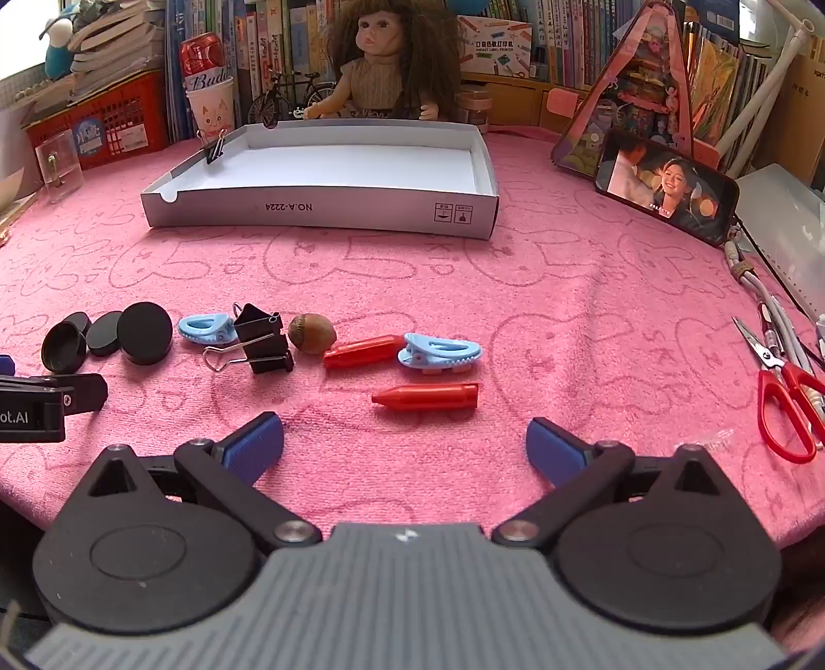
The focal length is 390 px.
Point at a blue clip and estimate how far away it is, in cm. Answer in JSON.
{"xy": [431, 354], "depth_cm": 17.6}
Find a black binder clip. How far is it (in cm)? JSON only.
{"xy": [264, 345], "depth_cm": 16.9}
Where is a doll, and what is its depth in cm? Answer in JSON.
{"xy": [393, 52], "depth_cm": 40.8}
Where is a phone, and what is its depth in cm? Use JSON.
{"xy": [648, 175], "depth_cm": 33.5}
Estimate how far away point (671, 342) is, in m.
0.20
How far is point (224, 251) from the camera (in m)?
0.26
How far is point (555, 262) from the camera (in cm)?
26.1
